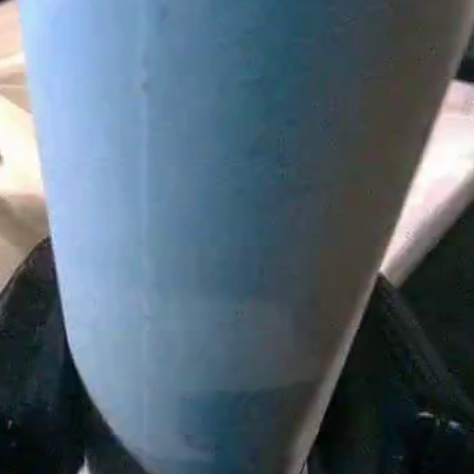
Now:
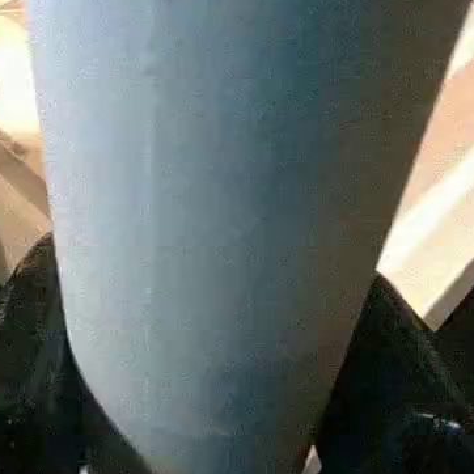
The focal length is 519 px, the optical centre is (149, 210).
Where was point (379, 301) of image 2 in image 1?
on the gripper
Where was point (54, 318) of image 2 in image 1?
on the gripper
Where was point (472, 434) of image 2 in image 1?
on the gripper
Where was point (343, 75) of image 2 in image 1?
on the gripper
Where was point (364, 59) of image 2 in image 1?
on the gripper
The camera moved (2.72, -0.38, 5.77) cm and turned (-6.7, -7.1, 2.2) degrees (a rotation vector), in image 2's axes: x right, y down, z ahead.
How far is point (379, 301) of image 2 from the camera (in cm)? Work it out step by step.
Match in image 1: it moves with the camera, so can't triangulate
Estimated depth: about 7.7 cm
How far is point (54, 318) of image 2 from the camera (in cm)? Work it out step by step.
Match in image 1: it moves with the camera, so can't triangulate
Estimated depth: about 7.2 cm
